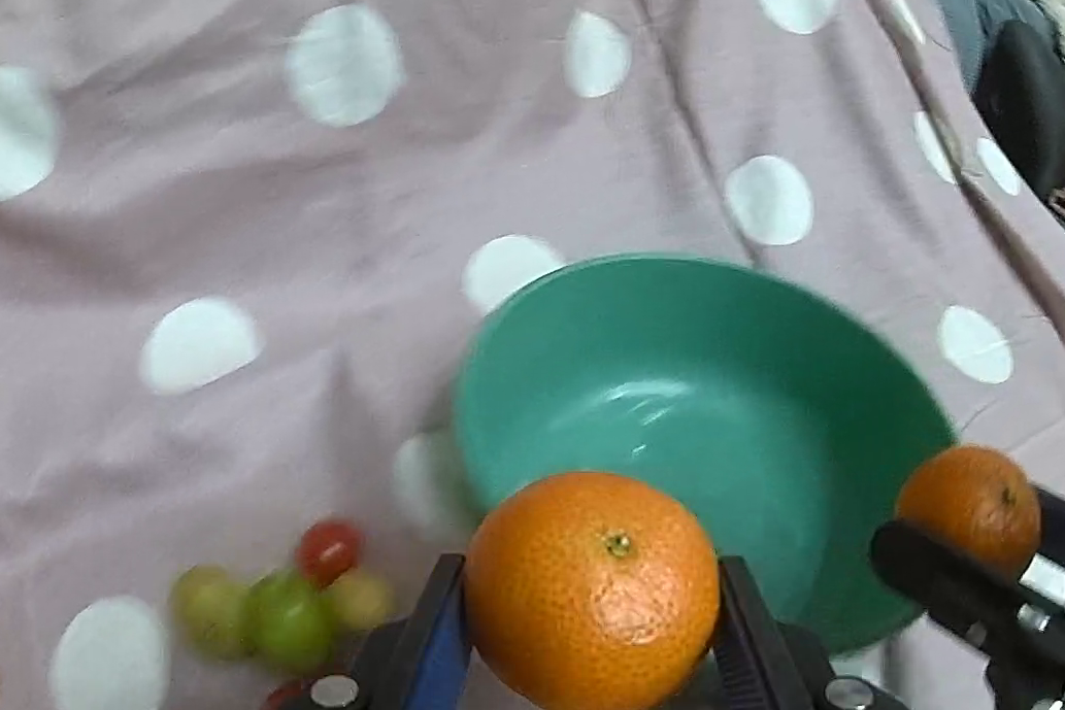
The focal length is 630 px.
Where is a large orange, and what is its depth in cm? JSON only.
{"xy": [589, 574], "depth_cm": 9.5}
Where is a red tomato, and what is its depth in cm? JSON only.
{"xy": [331, 546], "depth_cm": 23.4}
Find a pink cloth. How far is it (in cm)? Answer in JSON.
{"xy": [165, 165], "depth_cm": 25.2}
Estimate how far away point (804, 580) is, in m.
0.270
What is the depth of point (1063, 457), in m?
0.359
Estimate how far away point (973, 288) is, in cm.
43.8
